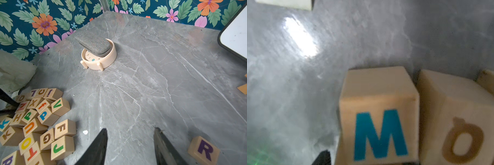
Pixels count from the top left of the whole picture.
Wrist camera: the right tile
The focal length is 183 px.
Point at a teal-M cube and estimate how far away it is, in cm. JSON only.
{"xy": [379, 118], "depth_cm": 6.6}
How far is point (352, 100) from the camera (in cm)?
6.6
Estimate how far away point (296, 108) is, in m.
0.096
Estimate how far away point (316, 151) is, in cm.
10.3
